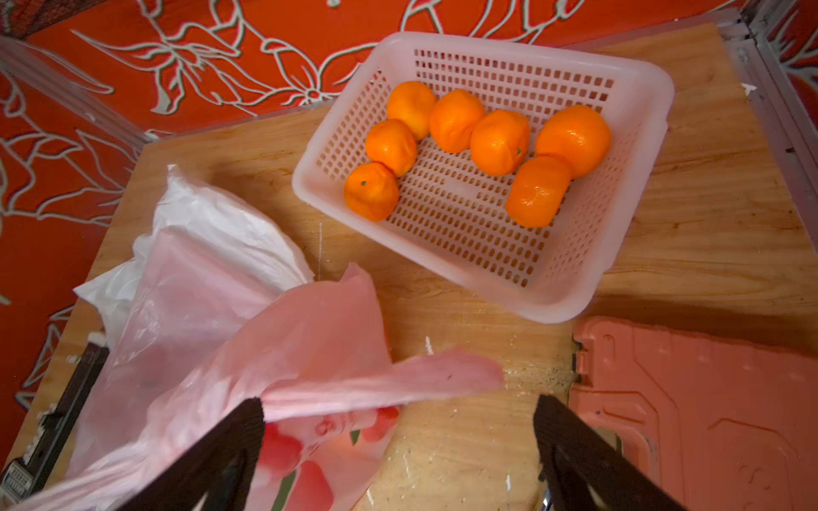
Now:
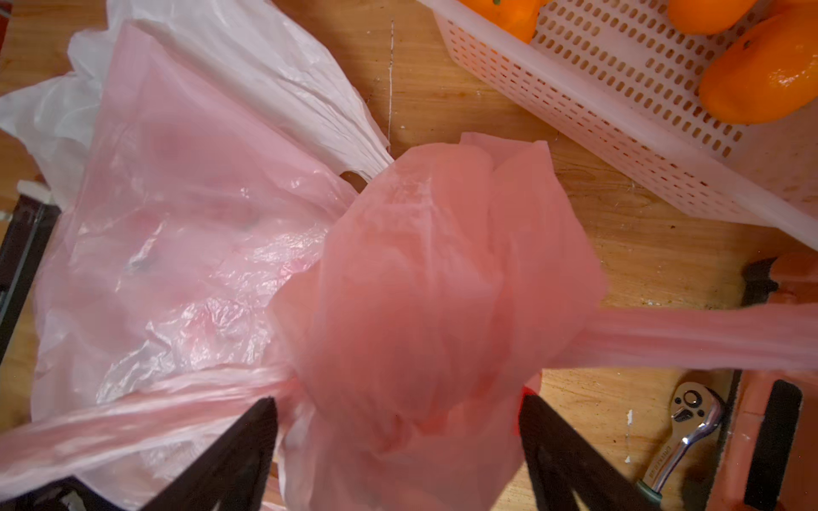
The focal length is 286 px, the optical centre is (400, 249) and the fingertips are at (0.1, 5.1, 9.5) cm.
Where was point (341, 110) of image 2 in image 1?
[280, 259]
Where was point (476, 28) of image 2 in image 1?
[342, 216]
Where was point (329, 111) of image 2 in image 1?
[273, 261]
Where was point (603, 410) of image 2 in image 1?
[486, 478]
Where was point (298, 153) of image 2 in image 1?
[250, 291]
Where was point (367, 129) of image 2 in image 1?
[296, 269]
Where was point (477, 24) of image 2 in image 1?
[344, 213]
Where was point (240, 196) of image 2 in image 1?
[212, 326]
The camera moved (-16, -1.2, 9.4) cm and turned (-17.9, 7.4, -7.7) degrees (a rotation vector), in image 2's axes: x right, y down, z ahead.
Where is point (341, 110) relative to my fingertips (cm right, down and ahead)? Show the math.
Match in image 1: (280, 259)
Lens distortion: small
Corrected for the turn = (280, 259) rotated by (17.9, -7.4, 7.7) degrees = (232, 144)
Disparity in x = 232 - 341 = -109 px
Pixels from centre = 232 - 400 = -168 px
Depth = (focal length · move right - pixels from centre · move ahead) / disparity = (286 · (-16) - (-168) · 9.4) / (-109) = (-4576 - (-1579.2)) / (-109) = -2996.8 / (-109) = 27.5 cm
Right of the camera ≈ -5.7 cm
Down from the camera ≈ -12.4 cm
From the fingertips = (right, down, depth) - fingertips = (-5.7, -12.4, 27.5) - (0.1, 5.1, 9.5) = (-5.8, -17.5, 18.0) cm
Between the fingers? no
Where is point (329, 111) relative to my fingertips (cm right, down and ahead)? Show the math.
Match in image 1: (273, 261)
Lens distortion: small
Corrected for the turn = (273, 261) rotated by (17.9, -7.4, 7.7) degrees = (224, 145)
Disparity in x = 224 - 329 = -105 px
Pixels from centre = 224 - 400 = -176 px
Depth = (focal length · move right - pixels from centre · move ahead) / disparity = (286 · (-16) - (-176) · 9.4) / (-105) = (-4576 - (-1654.4)) / (-105) = -2921.6 / (-105) = 27.8 cm
Right of the camera ≈ -6.9 cm
Down from the camera ≈ -12.5 cm
From the fingertips = (right, down, depth) - fingertips = (-6.9, -12.5, 27.8) - (0.1, 5.1, 9.5) = (-7.0, -17.6, 18.3) cm
Between the fingers? no
